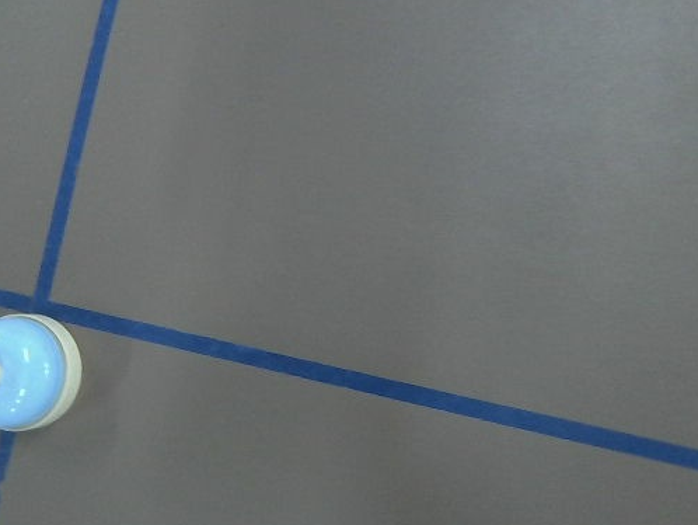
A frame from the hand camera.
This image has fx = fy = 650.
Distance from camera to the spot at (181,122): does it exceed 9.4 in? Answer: Yes
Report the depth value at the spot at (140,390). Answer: Roughly 14.1 in
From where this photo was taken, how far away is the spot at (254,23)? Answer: Roughly 14.9 in
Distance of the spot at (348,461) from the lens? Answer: Roughly 13.5 in
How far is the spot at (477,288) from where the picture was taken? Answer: Roughly 13.7 in
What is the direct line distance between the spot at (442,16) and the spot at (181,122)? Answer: Roughly 6.4 in
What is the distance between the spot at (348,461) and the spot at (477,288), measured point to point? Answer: Roughly 4.5 in
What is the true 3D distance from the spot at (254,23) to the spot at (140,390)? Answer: Roughly 8.8 in
